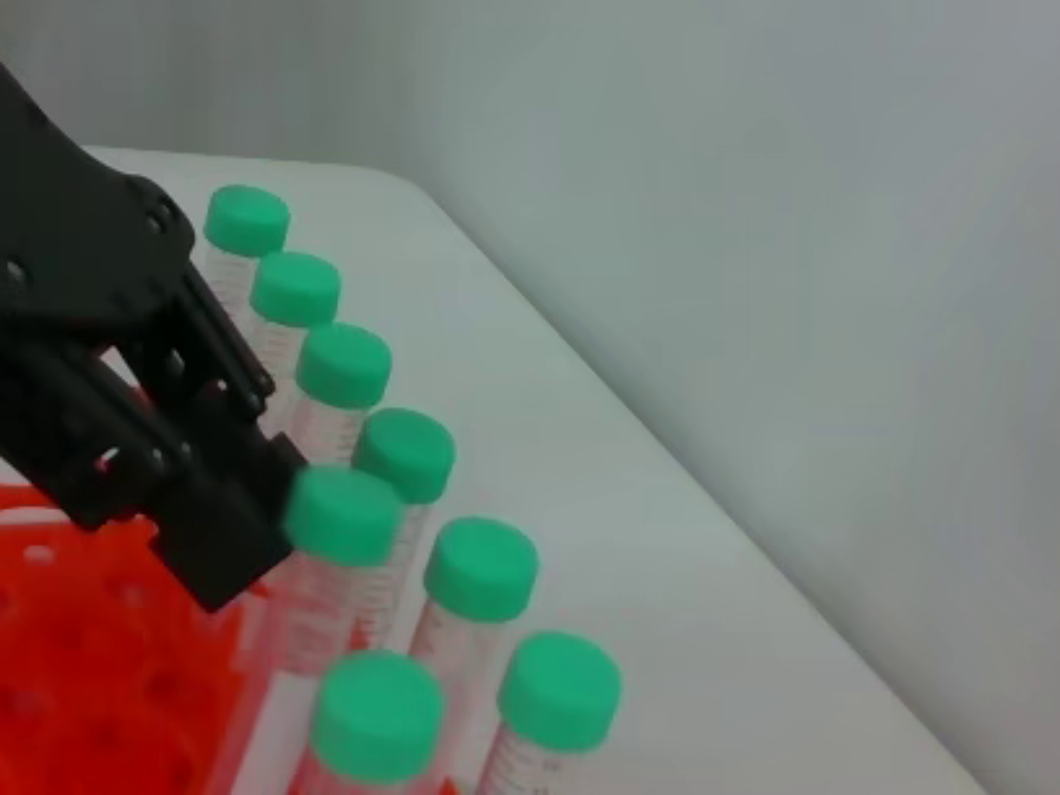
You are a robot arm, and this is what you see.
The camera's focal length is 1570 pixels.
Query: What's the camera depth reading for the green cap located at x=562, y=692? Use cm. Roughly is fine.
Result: 27 cm
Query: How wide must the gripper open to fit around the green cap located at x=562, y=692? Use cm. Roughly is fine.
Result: 2 cm
